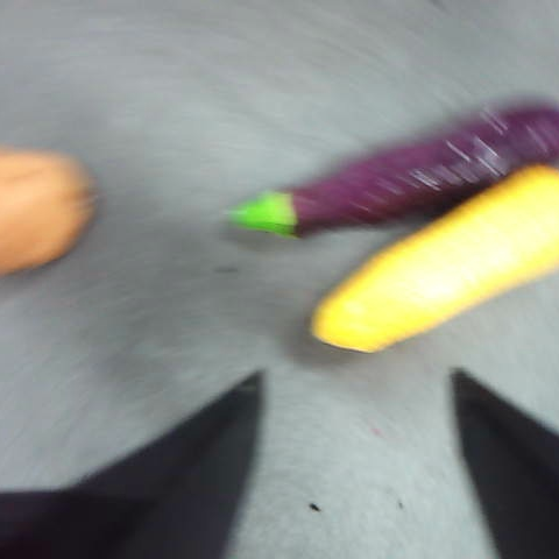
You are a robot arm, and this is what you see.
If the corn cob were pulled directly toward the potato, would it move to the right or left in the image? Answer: Left.
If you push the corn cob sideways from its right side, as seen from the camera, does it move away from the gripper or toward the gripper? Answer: Toward the gripper.
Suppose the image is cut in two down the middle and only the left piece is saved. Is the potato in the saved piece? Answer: Yes.
